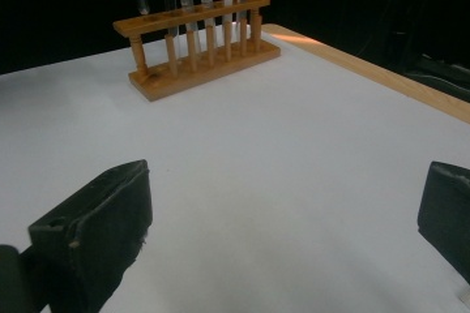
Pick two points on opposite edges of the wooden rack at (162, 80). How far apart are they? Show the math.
True size ~ 20.3 cm
Edges: (134, 60), (261, 33)
Size in the image = sqrt((261 - 134)**2 + (60 - 33)**2) = 130 px
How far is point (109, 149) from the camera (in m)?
0.306
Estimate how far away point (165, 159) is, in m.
0.296
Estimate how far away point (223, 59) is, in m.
0.442
